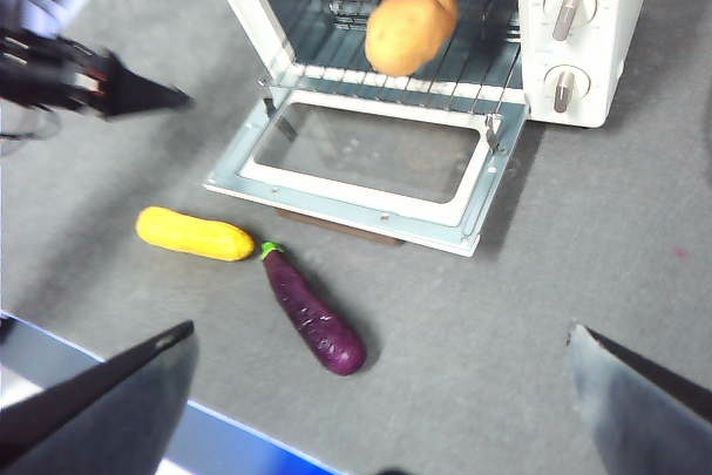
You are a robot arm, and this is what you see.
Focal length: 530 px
**Question:** Suppose the lens faces south horizontally: is the yellow corn cob more to the west or east of the image centre?
**Answer:** East

**Question:** Counting pixel columns from the left edge, does the yellow corn cob come after the middle column?
**Answer:** No

**Question:** Would a rightward sideways sweep of the gripper, in the camera's view, be the direction that could clip the purple aubergine?
**Answer:** No

